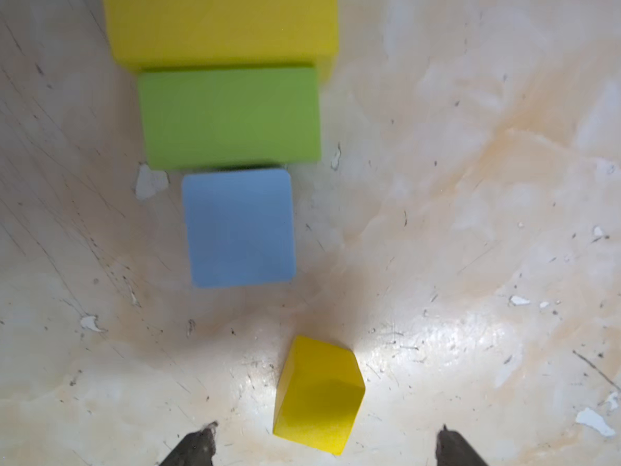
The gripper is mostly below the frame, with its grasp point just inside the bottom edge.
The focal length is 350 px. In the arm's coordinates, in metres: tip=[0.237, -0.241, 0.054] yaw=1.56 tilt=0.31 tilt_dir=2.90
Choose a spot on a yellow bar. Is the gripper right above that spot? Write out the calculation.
Yellow bar: pixel (218, 7)
Where the gripper would land: (312, 410)
Gap right in the image: about -0.024 m
Gap up in the image: about 0.109 m
Image right, in the arm's axes = (cos(yaw), sin(yaw)) = (cos(1.56), sin(1.56)) = (0.011, 1.000)
Image up, in the arm's axes = (-sin(yaw), cos(yaw)) = (-1.000, 0.011)
Move = gap right * image right + gap up * image up = -0.024 * (0.011, 1.000) + 0.109 * (-1.000, 0.011) = (-0.109, -0.023) m
New position = tip + move = (0.237, -0.241) + (-0.109, -0.023) = (0.128, -0.264) m
Distance to move = sqrt((-0.109)^2 + (-0.023)^2) = 0.111 m
Lined up (within 0.02 m)? 0.111 >= 0.02, so no
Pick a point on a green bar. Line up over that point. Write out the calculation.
Green bar: pixel (231, 119)
Where the gripper would land: (312, 410)
Gap right in the image: about -0.022 m
Gap up in the image: about 0.085 m
Image right, in the arm's axes = (cos(yaw), sin(yaw)) = (cos(1.56), sin(1.56)) = (0.011, 1.000)
Image up, in the arm's axes = (-sin(yaw), cos(yaw)) = (-1.000, 0.011)
Move = gap right * image right + gap up * image up = -0.022 * (0.011, 1.000) + 0.085 * (-1.000, 0.011) = (-0.085, -0.021) m
New position = tip + move = (0.237, -0.241) + (-0.085, -0.021) = (0.152, -0.262) m
Distance to move = sqrt((-0.085)^2 + (-0.021)^2) = 0.088 m
Lined up already (within 0.02 m)? 0.088 >= 0.02, so no
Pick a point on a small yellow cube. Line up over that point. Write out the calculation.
Small yellow cube: pixel (319, 395)
Where the gripper would land: (312, 410)
Gap right in the image: about 0.003 m
Gap up in the image: about 0.005 m
Image right, in the arm's axes = (cos(yaw), sin(yaw)) = (cos(1.56), sin(1.56)) = (0.011, 1.000)
Image up, in the arm's axes = (-sin(yaw), cos(yaw)) = (-1.000, 0.011)
Move = gap right * image right + gap up * image up = 0.003 * (0.011, 1.000) + 0.005 * (-1.000, 0.011) = (-0.005, 0.003) m
New position = tip + move = (0.237, -0.241) + (-0.005, 0.003) = (0.232, -0.238) m
Distance to move = sqrt((-0.005)^2 + 0.003^2) = 0.006 m
Lined up already (within 0.02 m)? 0.006 < 0.02, so yes
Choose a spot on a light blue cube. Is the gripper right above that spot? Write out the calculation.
Light blue cube: pixel (241, 228)
Where the gripper would land: (312, 410)
Gap right in the image: about -0.021 m
Gap up in the image: about 0.056 m
Image right, in the arm's axes = (cos(yaw), sin(yaw)) = (cos(1.56), sin(1.56)) = (0.011, 1.000)
Image up, in the arm's axes = (-sin(yaw), cos(yaw)) = (-1.000, 0.011)
Move = gap right * image right + gap up * image up = -0.021 * (0.011, 1.000) + 0.056 * (-1.000, 0.011) = (-0.056, -0.020) m
New position = tip + move = (0.237, -0.241) + (-0.056, -0.020) = (0.181, -0.261) m
Distance to move = sqrt((-0.056)^2 + (-0.020)^2) = 0.059 m
Lined up (within 0.02 m)? 0.059 >= 0.02, so no
